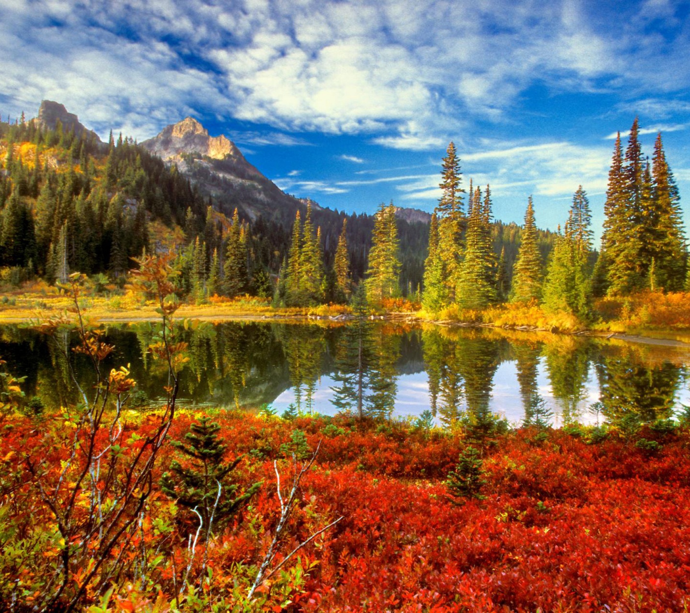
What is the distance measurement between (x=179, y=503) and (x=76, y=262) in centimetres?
7269

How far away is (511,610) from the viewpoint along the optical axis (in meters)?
2.84

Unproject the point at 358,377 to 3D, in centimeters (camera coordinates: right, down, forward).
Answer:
(49, 253, 1315)

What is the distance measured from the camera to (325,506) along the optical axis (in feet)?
14.6

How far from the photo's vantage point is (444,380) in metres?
16.6

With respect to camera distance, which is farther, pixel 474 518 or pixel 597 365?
pixel 597 365

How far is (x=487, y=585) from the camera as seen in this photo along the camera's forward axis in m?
3.07

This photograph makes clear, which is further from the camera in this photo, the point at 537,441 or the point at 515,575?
the point at 537,441

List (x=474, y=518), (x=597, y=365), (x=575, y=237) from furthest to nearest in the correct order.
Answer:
(x=575, y=237) > (x=597, y=365) > (x=474, y=518)

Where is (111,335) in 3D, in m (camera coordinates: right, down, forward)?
(-16.97, 2.11, 26.89)

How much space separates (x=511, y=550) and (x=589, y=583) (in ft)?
2.93

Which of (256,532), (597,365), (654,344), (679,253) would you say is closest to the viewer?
(256,532)

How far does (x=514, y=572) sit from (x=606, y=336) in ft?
98.7

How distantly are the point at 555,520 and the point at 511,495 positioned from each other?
1370 mm

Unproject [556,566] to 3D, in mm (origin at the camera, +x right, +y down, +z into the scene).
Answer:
(2001, 2463, 3500)

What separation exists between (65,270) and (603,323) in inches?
2255

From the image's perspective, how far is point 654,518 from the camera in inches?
172

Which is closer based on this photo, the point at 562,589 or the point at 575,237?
the point at 562,589

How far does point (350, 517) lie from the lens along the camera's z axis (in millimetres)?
4430

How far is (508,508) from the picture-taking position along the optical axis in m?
5.07

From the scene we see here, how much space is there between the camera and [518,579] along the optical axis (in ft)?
10.4

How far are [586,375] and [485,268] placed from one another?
29.7 metres

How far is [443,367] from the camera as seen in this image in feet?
61.7
